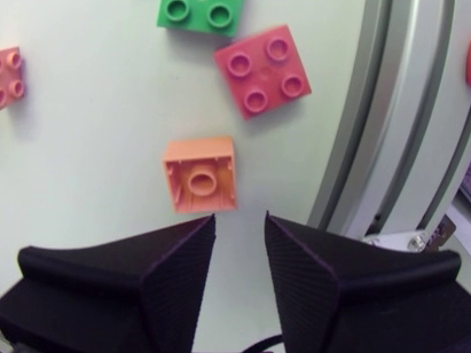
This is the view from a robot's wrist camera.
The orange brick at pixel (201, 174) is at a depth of 0.12 m.
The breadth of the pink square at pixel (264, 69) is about 0.03 m.
